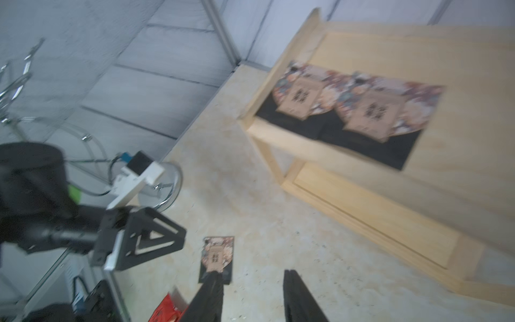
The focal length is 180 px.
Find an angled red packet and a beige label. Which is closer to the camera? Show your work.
Angled red packet: at (165, 307), depth ≈ 37.9 cm
Beige label: at (379, 105), depth ≈ 17.1 cm
Compare the depths: 17.1 < 37.9
Closer: beige label
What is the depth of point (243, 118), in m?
0.213
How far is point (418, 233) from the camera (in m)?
0.278
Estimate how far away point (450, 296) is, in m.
0.256
